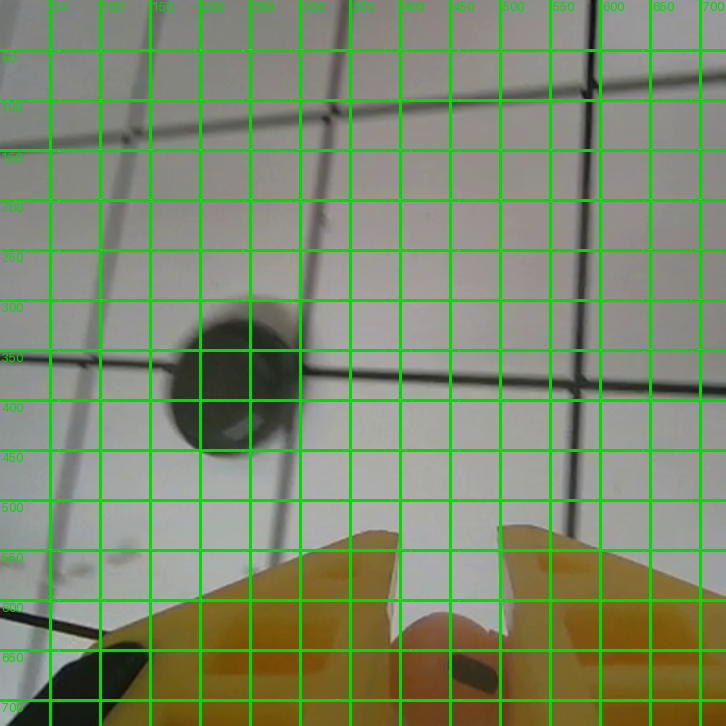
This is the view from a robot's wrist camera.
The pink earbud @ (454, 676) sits 0.014 m from the gripper's fingertips.
